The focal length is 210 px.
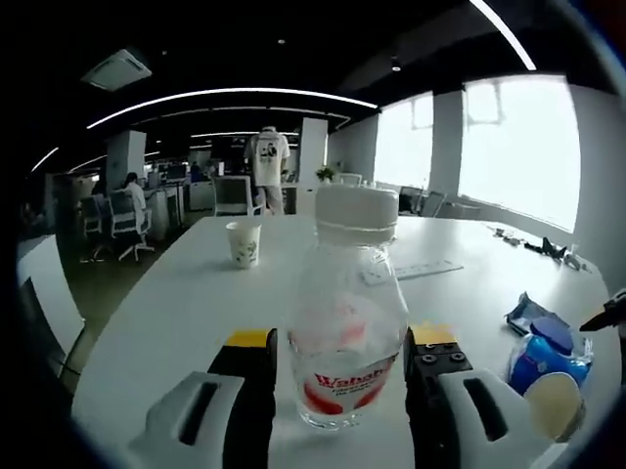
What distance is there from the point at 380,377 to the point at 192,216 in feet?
14.913

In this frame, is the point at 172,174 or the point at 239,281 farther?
the point at 172,174

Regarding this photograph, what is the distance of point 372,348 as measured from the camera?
0.075 metres

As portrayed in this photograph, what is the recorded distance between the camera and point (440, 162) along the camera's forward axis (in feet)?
8.951

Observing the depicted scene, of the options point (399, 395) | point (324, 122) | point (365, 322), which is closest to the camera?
point (365, 322)

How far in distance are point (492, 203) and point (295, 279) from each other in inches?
102.65

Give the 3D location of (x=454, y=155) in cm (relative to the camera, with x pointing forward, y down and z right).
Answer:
(245.8, -124.7, 175.0)

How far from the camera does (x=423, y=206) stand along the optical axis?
2.242 metres

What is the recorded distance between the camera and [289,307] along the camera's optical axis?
0.918 ft

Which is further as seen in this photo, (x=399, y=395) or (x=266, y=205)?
(x=266, y=205)

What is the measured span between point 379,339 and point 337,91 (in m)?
4.823

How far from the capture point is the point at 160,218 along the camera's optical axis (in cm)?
215.3

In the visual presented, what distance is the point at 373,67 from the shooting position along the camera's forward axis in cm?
257.6

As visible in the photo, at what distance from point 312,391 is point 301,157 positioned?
18.547 feet

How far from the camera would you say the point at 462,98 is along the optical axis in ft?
6.740

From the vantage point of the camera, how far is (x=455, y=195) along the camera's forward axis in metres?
2.539

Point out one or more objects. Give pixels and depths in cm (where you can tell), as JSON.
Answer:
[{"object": "flat white strip", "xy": [410, 270], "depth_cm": 42.8}, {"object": "clear water bottle", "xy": [348, 332]}, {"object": "blue packets", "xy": [543, 352]}, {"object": "white table", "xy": [176, 322], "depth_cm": 20.0}]

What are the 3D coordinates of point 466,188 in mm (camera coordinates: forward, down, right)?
(2361, -734, 1815)
